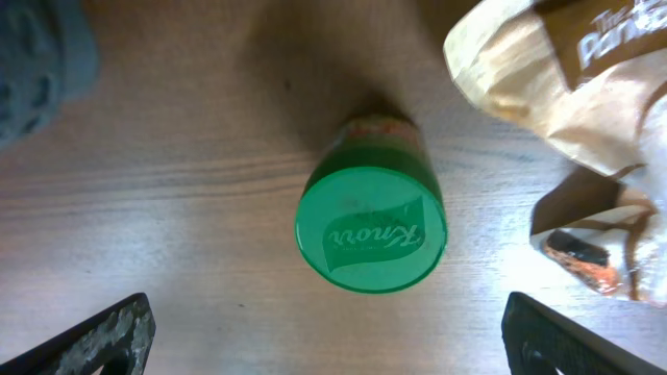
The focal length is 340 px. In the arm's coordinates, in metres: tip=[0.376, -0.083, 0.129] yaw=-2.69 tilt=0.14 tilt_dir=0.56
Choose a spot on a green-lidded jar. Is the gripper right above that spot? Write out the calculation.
Green-lidded jar: at (369, 225)
Where the gripper would land: (349, 215)
Offset right in the image ≈ 0.008 m
Offset up in the image ≈ -0.004 m
Image right, in the arm's axes = (cos(yaw), sin(yaw)) = (cos(-2.69), sin(-2.69)) = (-0.900, -0.436)
Image up, in the arm's axes = (-sin(yaw), cos(yaw)) = (0.436, -0.900)
Move = offset right × image right + offset up × image up = 0.008 × (-0.900, -0.436) + (-0.004) × (0.436, -0.900) = (-0.009, 0.000) m
Target = tip + move = (0.376, -0.083) + (-0.009, 0.000) = (0.367, -0.083) m
Length of the move = √((-0.009)² + 0.000²) = 0.009 m
Lined up (within 0.02 m)? 0.009 < 0.02, so yes
